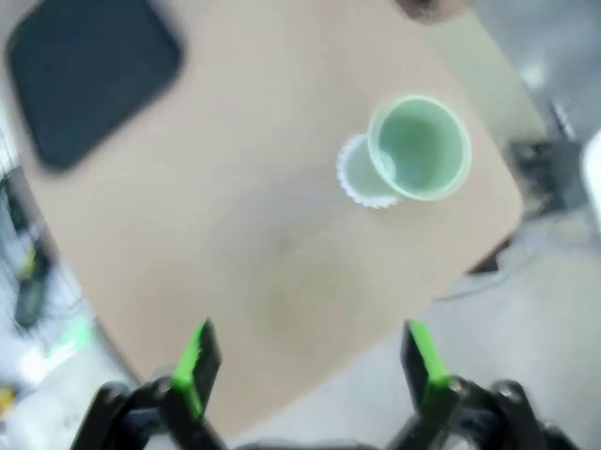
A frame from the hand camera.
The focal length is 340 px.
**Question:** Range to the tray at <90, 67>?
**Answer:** The depth is 371 mm.

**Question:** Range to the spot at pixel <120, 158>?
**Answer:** The depth is 387 mm.

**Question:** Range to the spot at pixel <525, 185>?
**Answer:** The depth is 1126 mm.

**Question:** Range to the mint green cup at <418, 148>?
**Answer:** The depth is 326 mm.

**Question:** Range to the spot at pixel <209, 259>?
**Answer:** The depth is 404 mm.

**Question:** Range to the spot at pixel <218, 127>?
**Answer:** The depth is 394 mm.

